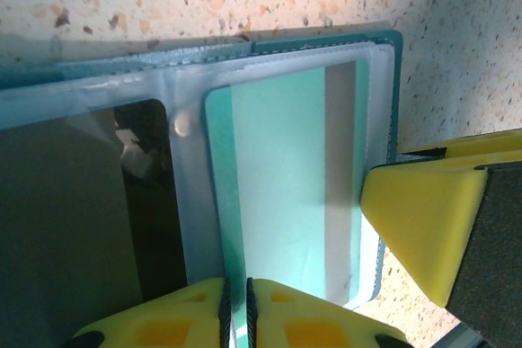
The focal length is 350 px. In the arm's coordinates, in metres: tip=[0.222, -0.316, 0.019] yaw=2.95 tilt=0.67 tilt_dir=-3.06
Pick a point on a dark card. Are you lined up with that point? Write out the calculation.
Dark card: pixel (56, 213)
Spot straight below the gripper: (232, 290)
Error right in the image ≈ -0.039 m
Error up in the image ≈ 0.032 m
Image right, in the arm's axes = (cos(yaw), sin(yaw)) = (cos(2.95), sin(2.95)) = (-0.982, 0.190)
Image up, in the arm's axes = (-sin(yaw), cos(yaw)) = (-0.190, -0.982)
Move = error right · image right + error up · image up = -0.039 · (-0.982, 0.190) + 0.032 · (-0.190, -0.982) = (0.032, -0.039) m
Target = tip + move = (0.222, -0.316) + (0.032, -0.039) = (0.254, -0.355) m
Length of the move = √(0.032² + (-0.039)²) = 0.050 m
Lined up (within 0.02 m)? 0.050 ≥ 0.02, so no
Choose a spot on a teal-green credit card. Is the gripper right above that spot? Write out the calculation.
Teal-green credit card: pixel (284, 178)
Spot straight below the gripper: (232, 290)
Error right in the image ≈ 0.017 m
Error up in the image ≈ 0.029 m
Image right, in the arm's axes = (cos(yaw), sin(yaw)) = (cos(2.95), sin(2.95)) = (-0.982, 0.190)
Image up, in the arm's axes = (-sin(yaw), cos(yaw)) = (-0.190, -0.982)
Move = error right · image right + error up · image up = 0.017 · (-0.982, 0.190) + 0.029 · (-0.190, -0.982) = (-0.022, -0.025) m
Target = tip + move = (0.222, -0.316) + (-0.022, -0.025) = (0.200, -0.341) m
Length of the move = √((-0.022)² + (-0.025)²) = 0.033 m
Lined up (within 0.02 m)? 0.033 ≥ 0.02, so no
